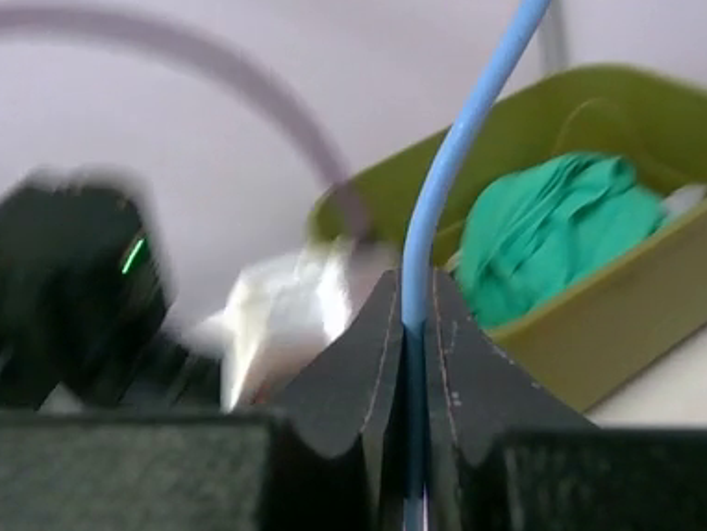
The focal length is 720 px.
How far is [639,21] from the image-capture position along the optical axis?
825 mm

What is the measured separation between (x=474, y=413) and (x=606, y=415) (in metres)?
0.575

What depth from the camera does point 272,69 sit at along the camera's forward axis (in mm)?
825

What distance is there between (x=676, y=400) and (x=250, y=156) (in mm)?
534

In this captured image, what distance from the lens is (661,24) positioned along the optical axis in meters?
0.798

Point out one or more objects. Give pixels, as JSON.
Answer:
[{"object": "blue wire", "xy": [452, 145]}]

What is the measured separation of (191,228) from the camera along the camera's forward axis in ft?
2.855

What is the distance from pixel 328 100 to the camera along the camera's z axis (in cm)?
87.5

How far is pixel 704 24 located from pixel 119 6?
61.8cm

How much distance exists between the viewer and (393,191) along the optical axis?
0.714m

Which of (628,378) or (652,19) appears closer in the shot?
(628,378)

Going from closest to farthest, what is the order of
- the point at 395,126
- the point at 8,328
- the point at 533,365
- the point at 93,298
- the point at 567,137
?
the point at 93,298, the point at 8,328, the point at 533,365, the point at 567,137, the point at 395,126

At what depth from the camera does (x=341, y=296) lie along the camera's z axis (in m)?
0.264

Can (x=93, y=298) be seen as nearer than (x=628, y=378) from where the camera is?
Yes

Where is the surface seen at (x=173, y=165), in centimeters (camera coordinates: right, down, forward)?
(-20.1, -11.4, 82.6)

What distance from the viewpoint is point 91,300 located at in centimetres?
28.2

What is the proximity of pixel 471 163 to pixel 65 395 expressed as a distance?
51.5 cm

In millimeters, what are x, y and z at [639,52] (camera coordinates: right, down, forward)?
(357, -265, 852)
